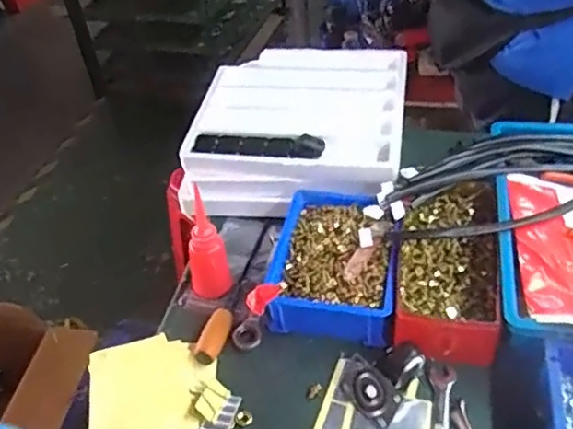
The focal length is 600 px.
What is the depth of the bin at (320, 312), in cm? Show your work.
Endpoints: (329, 192), (330, 337)
Physical size ≈ 18.1 cm
Size in the image = √((330 − 329)² + (337 − 192)²) = 145 px
Distance = focal length × physical size / size in the image = 600 × 18.1 / 145 = 74.9 cm
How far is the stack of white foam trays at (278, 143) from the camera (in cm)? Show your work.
Endpoints: (182, 142), (402, 140)
Physical size ≈ 34.2 cm
Size in the image = √((402 − 182)² + (142 − 140)²) = 220 px
Distance = focal length × physical size / size in the image = 600 × 34.2 / 220 = 93.3 cm
